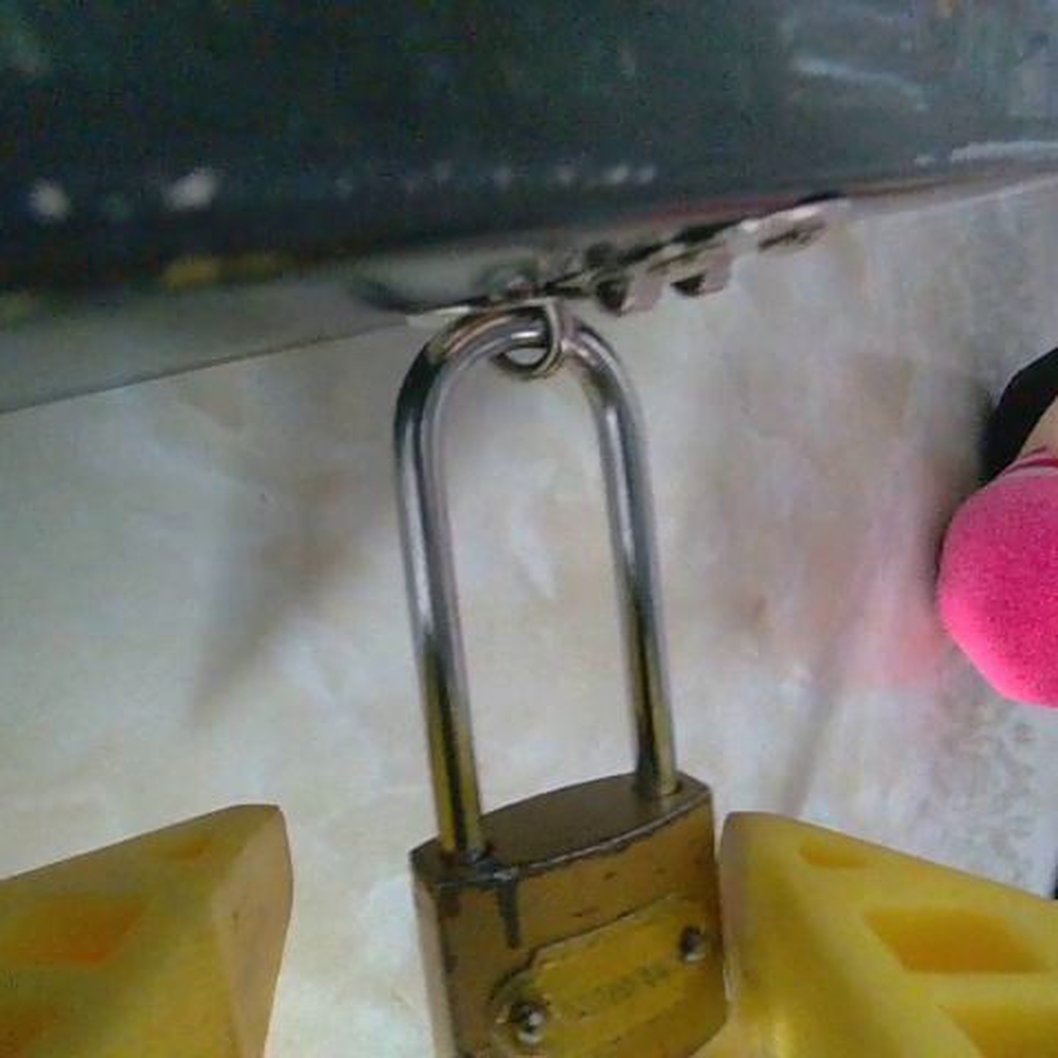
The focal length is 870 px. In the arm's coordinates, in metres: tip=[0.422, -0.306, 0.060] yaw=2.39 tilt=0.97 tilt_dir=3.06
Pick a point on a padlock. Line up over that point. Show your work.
Padlock: at (578, 937)
Spot straight below the gripper: (504, 852)
Offset right in the image: about -0.006 m (measured parallel to the ground, though from here the point appears right of the landing spot)
Offset up in the image: about -0.003 m
Image right, in the arm's axes = (cos(yaw), sin(yaw)) = (cos(2.39), sin(2.39)) = (-0.731, 0.683)
Image up, in the arm's axes = (-sin(yaw), cos(yaw)) = (-0.683, -0.731)
Move = offset right * image right + offset up * image up = -0.006 * (-0.731, 0.683) + (-0.003) * (-0.683, -0.731) = (0.006, -0.002) m
New position = tip + move = (0.422, -0.306) + (0.006, -0.002) = (0.428, -0.308) m
Distance to move = sqrt(0.006^2 + (-0.002)^2) = 0.006 m
Lined up before moving (within 0.02 m)? 0.006 < 0.02, so yes
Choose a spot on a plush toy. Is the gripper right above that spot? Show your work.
Plush toy: at (1052, 585)
Spot straight below the gripper: (504, 852)
Offset right in the image: about 0.260 m
Offset up in the image: about 0.035 m
Image right, in the arm's axes = (cos(yaw), sin(yaw)) = (cos(2.39), sin(2.39)) = (-0.731, 0.683)
Image up, in the arm's axes = (-sin(yaw), cos(yaw)) = (-0.683, -0.731)
Move = offset right * image right + offset up * image up = 0.260 * (-0.731, 0.683) + 0.035 * (-0.683, -0.731) = (-0.214, 0.152) m
New position = tip + move = (0.422, -0.306) + (-0.214, 0.152) = (0.208, -0.154) m
Distance to move = sqrt((-0.214)^2 + 0.152^2) = 0.262 m
Lined up (within 0.02 m)? 0.262 >= 0.02, so no
